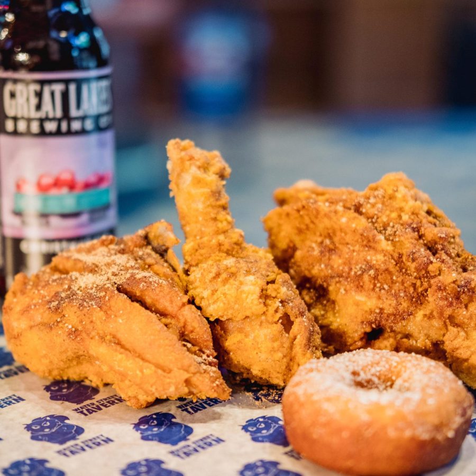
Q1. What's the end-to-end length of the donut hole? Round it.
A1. 2 centimeters

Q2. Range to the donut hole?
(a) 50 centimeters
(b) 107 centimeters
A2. a

